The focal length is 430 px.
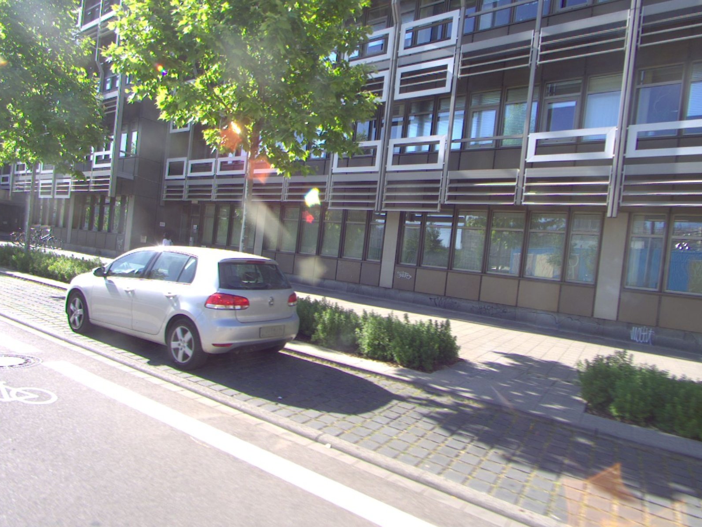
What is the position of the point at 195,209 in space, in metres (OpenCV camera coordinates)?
(-8.80, -2.92, 24.90)

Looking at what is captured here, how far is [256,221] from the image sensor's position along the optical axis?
21343mm

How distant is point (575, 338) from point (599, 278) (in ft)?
7.26

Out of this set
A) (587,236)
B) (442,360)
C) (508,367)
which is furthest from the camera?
(587,236)

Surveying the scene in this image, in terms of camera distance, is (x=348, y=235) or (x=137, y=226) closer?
(x=348, y=235)

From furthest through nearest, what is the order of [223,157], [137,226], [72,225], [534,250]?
1. [72,225]
2. [137,226]
3. [534,250]
4. [223,157]

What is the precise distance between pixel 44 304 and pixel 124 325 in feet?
15.1

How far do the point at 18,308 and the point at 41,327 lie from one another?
6.47 ft

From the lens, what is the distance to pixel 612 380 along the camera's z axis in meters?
5.37

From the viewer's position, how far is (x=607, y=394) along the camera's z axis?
5.33 metres

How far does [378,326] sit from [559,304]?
851cm

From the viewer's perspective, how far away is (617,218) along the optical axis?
39.5 feet

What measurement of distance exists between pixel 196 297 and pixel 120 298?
1.52 metres

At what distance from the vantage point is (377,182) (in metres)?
16.1

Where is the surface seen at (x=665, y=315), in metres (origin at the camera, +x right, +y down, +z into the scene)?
(8.47, 1.35, 11.41)

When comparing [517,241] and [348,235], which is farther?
[348,235]

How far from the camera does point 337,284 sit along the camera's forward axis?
59.7ft

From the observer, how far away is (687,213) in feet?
37.1

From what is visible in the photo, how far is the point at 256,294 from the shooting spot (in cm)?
563

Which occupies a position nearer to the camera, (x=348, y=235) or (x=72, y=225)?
(x=348, y=235)

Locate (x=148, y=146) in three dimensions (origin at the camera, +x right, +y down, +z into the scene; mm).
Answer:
(-10967, -6095, 23876)

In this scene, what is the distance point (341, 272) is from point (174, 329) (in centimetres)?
1259

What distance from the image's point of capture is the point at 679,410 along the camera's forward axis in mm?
4752
